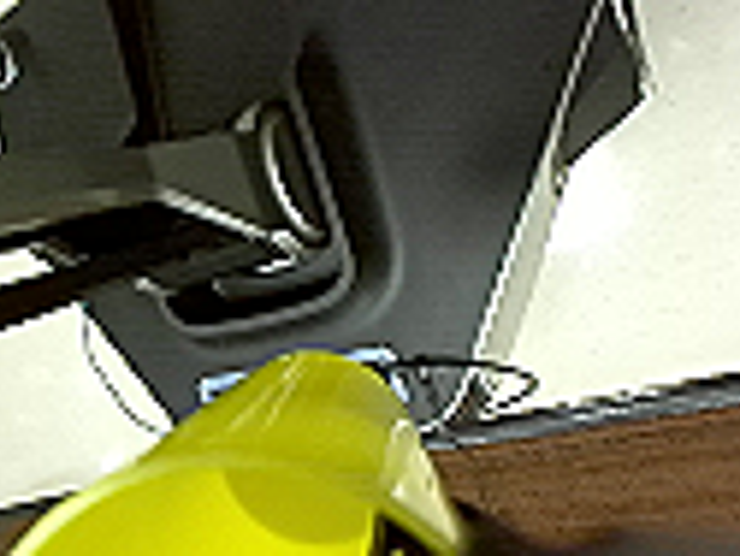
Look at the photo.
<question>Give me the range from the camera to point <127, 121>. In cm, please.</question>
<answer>about 53.8 centimeters</answer>
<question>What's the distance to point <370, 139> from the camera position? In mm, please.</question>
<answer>about 439 millimeters</answer>
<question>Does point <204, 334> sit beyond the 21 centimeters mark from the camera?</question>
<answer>yes</answer>
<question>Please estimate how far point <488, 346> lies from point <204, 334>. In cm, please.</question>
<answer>about 26.0 centimeters</answer>
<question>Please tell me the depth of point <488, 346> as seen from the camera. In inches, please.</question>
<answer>about 17.5 inches</answer>
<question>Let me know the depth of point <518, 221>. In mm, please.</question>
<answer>about 410 millimeters</answer>
